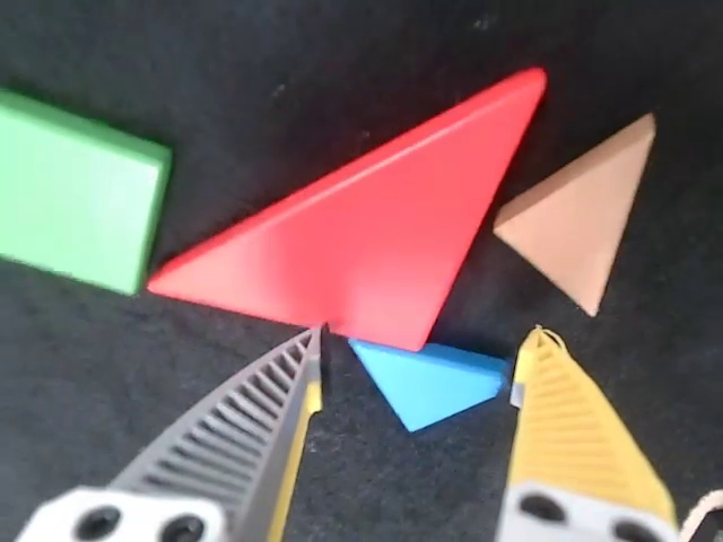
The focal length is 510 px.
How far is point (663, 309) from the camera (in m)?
0.133
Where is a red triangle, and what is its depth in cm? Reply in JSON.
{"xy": [362, 232], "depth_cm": 11.4}
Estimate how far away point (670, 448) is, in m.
0.154
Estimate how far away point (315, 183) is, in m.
0.115
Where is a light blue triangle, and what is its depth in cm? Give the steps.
Location: (428, 383)
Edges: (425, 427), (429, 343)
Size in pixels = sqrt((429 - 425)**2 + (427 - 343)**2) = 84 px
Actual size ~ 2.4 cm
Depth = focal length * actual size / size in pixels = 510 * 2.4 / 84 = 14.6 cm
